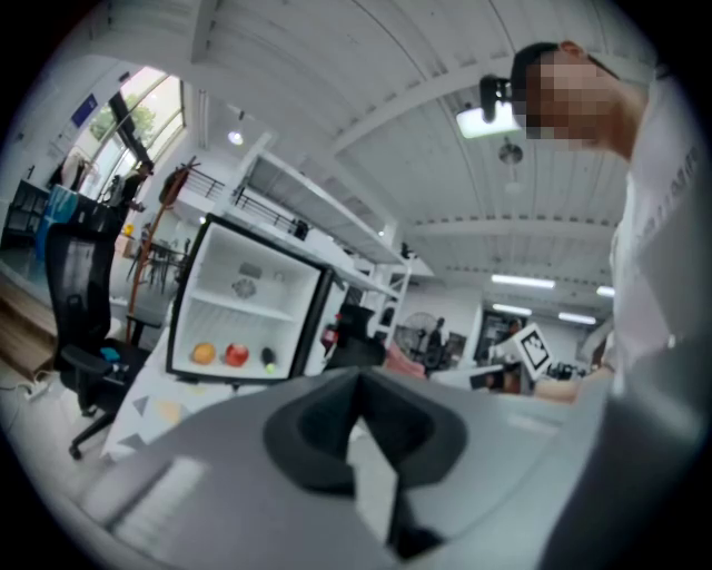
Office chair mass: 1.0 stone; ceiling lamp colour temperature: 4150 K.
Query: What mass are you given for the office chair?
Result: 1.0 stone
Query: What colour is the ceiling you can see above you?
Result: The ceiling is white or light grey.
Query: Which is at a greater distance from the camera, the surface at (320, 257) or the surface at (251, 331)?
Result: The surface at (320, 257)
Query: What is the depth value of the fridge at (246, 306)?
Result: Around 0.47 metres
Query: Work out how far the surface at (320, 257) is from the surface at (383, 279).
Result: Around 1.37 metres
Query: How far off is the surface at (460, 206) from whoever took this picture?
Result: Around 2.07 metres
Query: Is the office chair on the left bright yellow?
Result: No, it's black.
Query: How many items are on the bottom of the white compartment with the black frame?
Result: Three items
